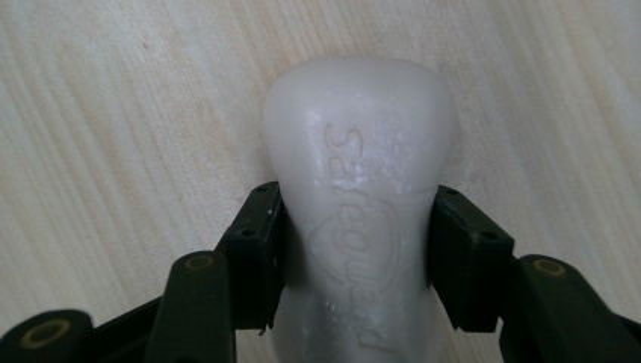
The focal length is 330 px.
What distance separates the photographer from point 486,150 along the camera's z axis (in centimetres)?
10.6

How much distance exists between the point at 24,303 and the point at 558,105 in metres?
0.19

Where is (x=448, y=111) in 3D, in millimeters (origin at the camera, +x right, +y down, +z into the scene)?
(28, -15, 72)

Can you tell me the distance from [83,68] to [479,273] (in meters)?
0.13

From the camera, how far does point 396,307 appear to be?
0.07 metres

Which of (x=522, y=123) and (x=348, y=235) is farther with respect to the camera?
(x=522, y=123)

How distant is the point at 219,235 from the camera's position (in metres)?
0.11

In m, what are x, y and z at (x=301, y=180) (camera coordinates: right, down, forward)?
(-0.004, 0.000, 0.070)

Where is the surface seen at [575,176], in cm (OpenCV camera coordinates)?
(8.4, -0.2, 10.7)

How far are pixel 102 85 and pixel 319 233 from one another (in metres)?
0.09

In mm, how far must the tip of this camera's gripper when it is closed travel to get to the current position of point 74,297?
101

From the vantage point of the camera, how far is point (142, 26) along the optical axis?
4.02 inches

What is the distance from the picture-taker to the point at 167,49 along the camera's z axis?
0.338ft

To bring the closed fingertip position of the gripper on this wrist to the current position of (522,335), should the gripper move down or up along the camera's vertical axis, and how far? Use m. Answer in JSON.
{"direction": "down", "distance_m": 0.021}

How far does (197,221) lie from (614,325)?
105 millimetres

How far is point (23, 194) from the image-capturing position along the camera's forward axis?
0.11m

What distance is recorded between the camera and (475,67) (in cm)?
10.3

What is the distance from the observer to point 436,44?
0.336 feet

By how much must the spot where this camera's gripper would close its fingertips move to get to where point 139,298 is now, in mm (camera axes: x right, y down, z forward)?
(-72, 35, 2)

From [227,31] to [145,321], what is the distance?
0.275 ft

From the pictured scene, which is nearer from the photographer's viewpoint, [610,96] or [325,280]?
[325,280]

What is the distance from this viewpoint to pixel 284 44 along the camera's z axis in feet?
0.34

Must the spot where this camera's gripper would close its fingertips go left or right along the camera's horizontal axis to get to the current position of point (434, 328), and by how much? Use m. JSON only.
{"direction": "right", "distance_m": 0.019}

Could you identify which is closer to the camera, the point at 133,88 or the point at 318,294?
the point at 318,294

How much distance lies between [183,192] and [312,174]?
2.35 inches
